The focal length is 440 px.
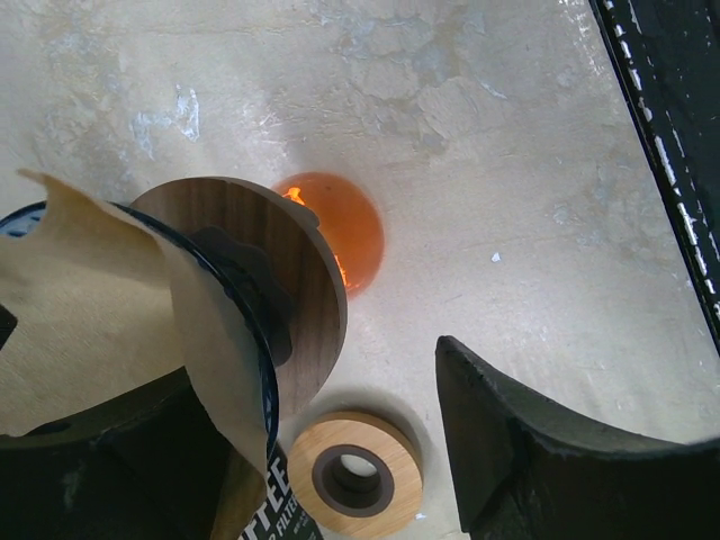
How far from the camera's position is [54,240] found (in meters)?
0.12

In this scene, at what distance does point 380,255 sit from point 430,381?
3.79 inches

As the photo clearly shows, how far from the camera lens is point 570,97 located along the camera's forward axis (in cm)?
24.6

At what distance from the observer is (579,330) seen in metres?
0.28

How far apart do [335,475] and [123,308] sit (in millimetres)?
245

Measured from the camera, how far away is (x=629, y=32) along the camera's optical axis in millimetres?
230

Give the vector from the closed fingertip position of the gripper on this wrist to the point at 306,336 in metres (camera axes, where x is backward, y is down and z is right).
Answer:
(-0.009, -0.002, -0.013)

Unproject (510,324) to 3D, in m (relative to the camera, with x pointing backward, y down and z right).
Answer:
(-0.286, 0.033, 0.095)

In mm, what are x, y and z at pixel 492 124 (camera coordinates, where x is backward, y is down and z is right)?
(-259, -89, 75)

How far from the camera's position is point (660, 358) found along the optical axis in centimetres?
27.1

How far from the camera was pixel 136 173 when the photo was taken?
0.32 meters

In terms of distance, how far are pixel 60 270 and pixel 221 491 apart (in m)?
0.08

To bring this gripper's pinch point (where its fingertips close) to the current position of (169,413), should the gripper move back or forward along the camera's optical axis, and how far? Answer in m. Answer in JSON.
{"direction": "back", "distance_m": 0.062}

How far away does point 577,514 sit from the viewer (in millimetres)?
57

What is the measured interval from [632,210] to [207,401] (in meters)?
0.26

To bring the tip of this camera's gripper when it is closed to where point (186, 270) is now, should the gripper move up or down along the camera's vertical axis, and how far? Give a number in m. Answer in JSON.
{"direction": "up", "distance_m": 0.026}

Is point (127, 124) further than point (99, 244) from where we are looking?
Yes

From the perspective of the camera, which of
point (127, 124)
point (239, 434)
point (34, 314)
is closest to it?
point (239, 434)

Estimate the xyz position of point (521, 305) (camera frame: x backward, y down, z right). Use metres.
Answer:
(-0.281, 0.020, 0.100)

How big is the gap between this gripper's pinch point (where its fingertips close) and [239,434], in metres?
0.05

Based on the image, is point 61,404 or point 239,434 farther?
point 61,404

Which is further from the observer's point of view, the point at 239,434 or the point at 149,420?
the point at 239,434

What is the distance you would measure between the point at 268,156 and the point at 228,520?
23.1 centimetres

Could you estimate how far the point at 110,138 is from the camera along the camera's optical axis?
0.31m

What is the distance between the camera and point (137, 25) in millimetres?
288

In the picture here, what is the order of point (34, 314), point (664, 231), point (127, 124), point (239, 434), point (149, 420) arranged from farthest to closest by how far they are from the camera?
point (127, 124) > point (664, 231) > point (34, 314) > point (239, 434) > point (149, 420)

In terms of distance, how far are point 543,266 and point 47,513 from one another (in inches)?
10.53
